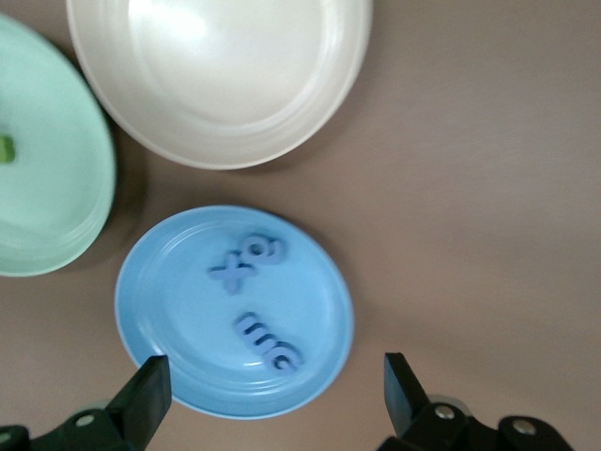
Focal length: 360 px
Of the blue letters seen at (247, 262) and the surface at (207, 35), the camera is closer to the surface at (207, 35).
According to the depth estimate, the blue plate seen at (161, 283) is twelve inches from the camera.
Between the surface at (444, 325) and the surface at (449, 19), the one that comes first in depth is the surface at (449, 19).
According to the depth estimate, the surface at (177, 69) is ten inches from the camera.
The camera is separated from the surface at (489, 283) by twelve inches.
